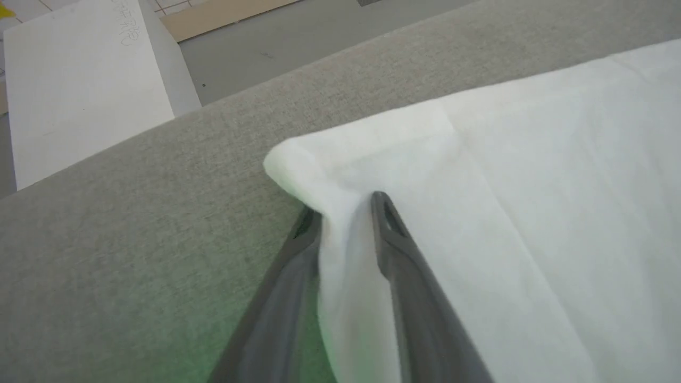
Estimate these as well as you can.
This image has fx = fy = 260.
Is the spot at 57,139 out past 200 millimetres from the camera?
Yep.
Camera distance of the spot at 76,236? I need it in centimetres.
8.5 centimetres.
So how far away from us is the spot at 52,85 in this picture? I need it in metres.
0.343 metres.
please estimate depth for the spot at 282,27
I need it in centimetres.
55.2 centimetres.
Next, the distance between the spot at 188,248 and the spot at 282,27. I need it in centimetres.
59.0 centimetres.
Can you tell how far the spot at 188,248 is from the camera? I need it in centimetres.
8.5 centimetres.
